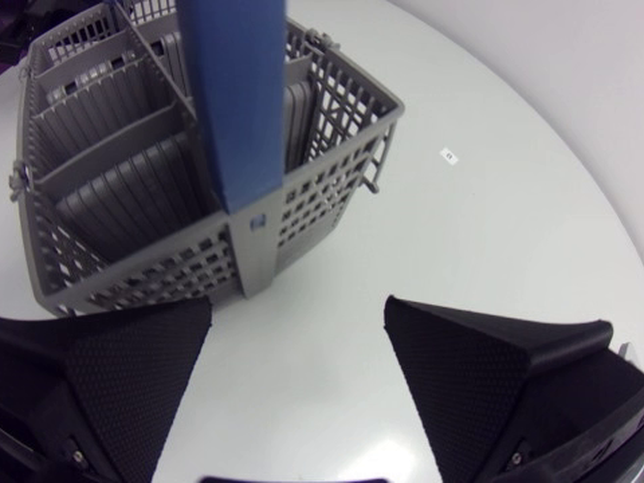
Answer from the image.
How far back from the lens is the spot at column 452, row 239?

23.4 centimeters

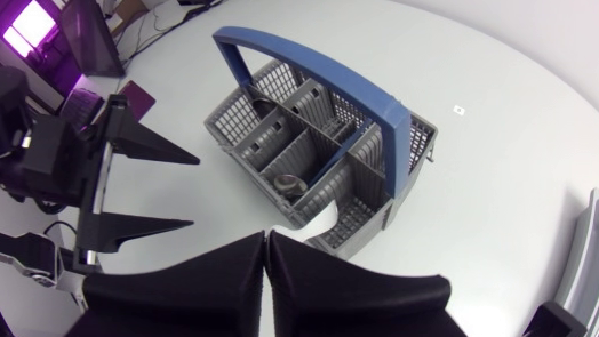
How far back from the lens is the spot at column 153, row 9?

102.0 centimeters

